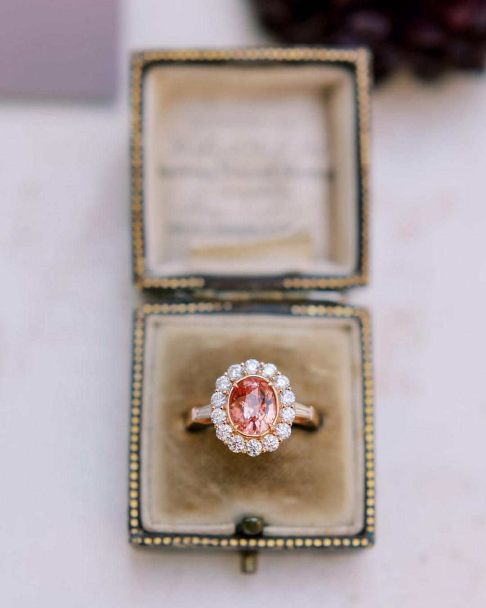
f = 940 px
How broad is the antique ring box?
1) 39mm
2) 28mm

1

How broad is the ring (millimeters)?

19mm

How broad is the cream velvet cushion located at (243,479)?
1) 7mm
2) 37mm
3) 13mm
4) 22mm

2

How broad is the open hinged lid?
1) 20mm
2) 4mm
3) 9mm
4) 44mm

4

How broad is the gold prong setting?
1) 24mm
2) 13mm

2

